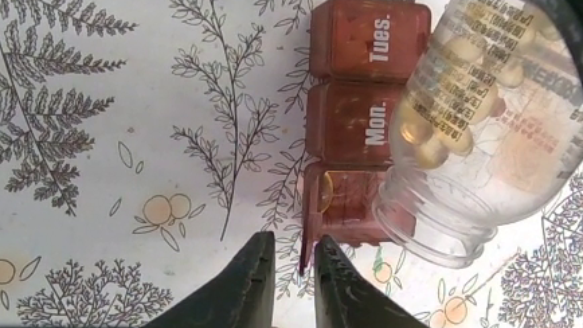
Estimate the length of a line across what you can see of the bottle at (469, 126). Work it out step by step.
Physical span: about 4.5 cm
Edge pixels: (405, 91), (566, 179)
Apparent span = sqrt((566 - 405)^2 + (179 - 91)^2) = 183 px
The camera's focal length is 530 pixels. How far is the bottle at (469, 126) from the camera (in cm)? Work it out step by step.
Distance = focal length * physical span / apparent span = 530 * 4.5 / 183 = 13.0 cm
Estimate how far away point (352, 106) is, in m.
0.176
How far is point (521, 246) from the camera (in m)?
0.238
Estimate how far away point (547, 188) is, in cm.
12.8
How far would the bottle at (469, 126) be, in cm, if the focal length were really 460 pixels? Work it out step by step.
Distance = focal length * physical span / apparent span = 460 * 4.5 / 183 = 11.3 cm
